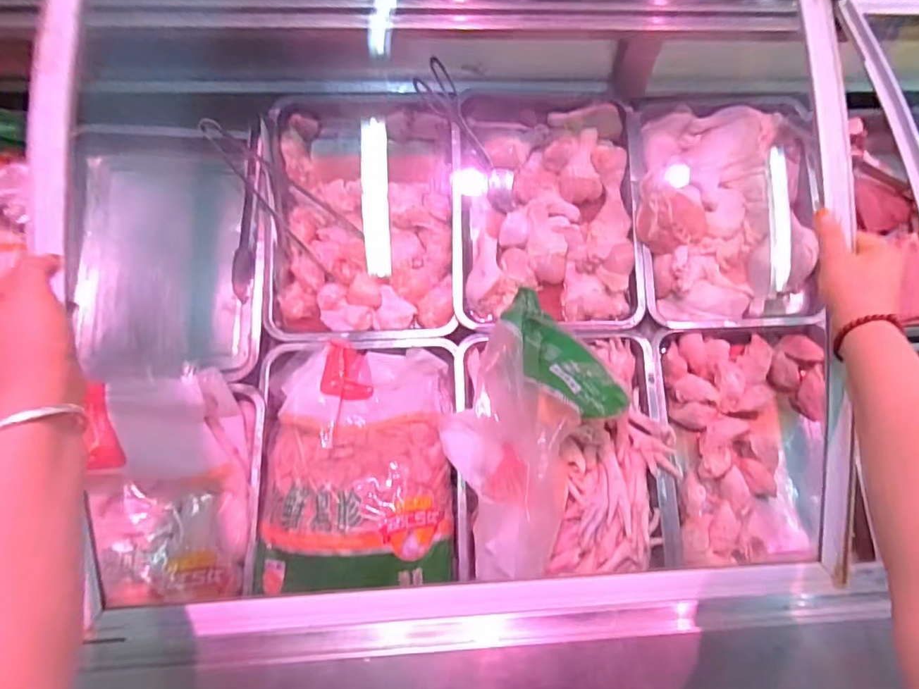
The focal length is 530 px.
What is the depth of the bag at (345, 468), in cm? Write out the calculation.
Opposite edges: (343, 342), (343, 591)
Physical size ≈ 33.9 cm
Apparent size = 591 − 342 = 249 px
Depth = focal length × physical size ÷ apparent size = 530 × 33.9 ÷ 249 = 72.2 cm
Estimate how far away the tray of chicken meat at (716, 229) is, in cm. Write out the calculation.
Opposite edges: (726, 106), (726, 325)
Physical size ≈ 35.3 cm
Apparent size = 325 − 106 = 219 px
Depth = focal length × physical size ÷ apparent size = 530 × 35.3 ÷ 219 = 85.4 cm
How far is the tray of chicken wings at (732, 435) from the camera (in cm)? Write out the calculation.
Opposite edges: (745, 334), (745, 565)
Physical size ≈ 35.0 cm
Apparent size = 565 − 334 = 231 px
Depth = focal length × physical size ÷ apparent size = 530 × 35.0 ÷ 231 = 80.3 cm
